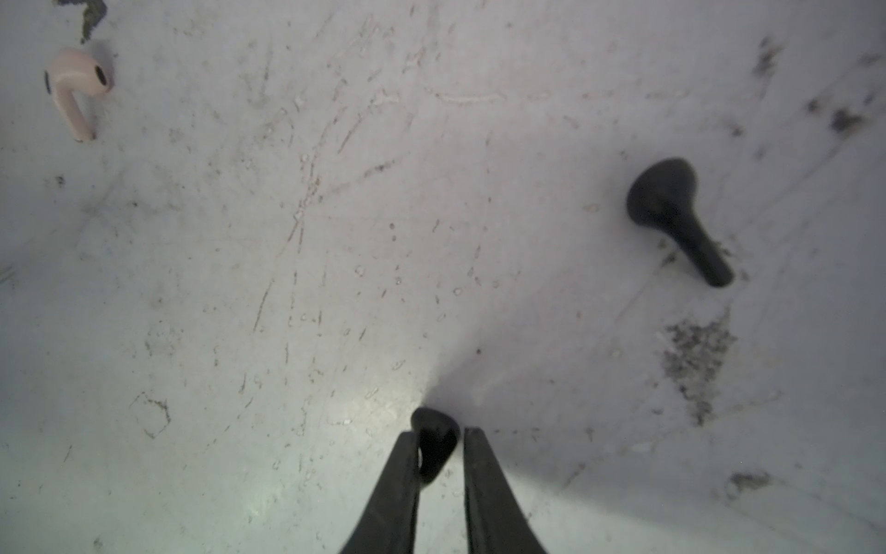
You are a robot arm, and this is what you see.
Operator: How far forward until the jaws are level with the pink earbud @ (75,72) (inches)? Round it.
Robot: 3 inches
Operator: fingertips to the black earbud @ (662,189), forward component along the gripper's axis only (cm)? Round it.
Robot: 1 centimeter
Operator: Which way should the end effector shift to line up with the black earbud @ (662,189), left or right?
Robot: right
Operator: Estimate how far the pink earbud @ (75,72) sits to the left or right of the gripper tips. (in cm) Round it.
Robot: left by 14 centimeters
